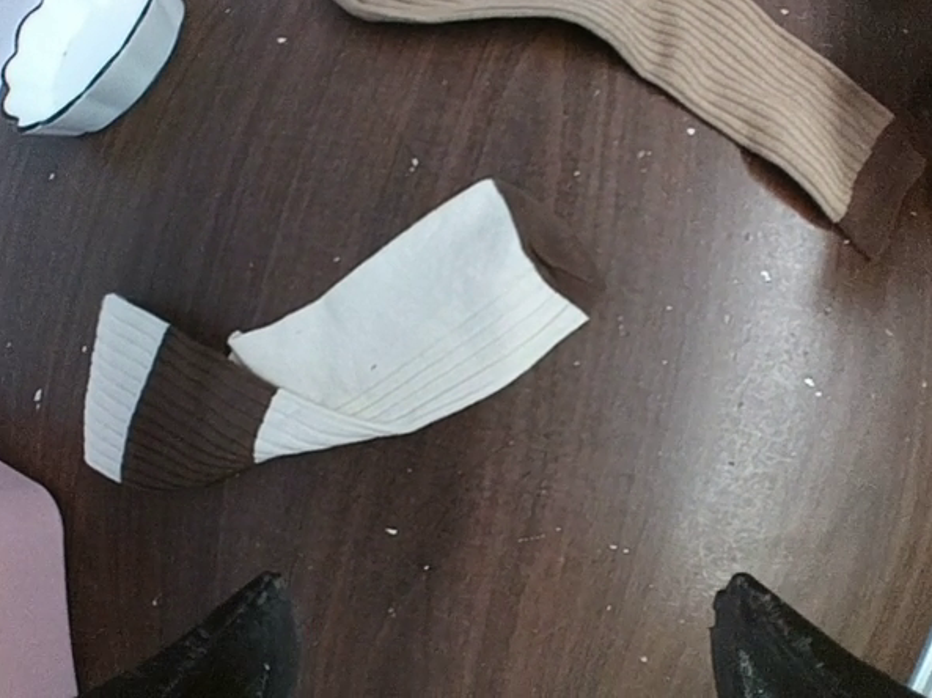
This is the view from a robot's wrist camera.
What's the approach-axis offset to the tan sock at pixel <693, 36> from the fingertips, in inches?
7.7 in

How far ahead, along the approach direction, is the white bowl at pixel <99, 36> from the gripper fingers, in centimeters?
23.3 cm

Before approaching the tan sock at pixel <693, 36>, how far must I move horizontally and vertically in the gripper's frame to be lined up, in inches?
3.6 in to the right; 5.1 in up

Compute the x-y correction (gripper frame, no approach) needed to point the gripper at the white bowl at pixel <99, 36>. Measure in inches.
10.4 in to the left; 6.6 in up

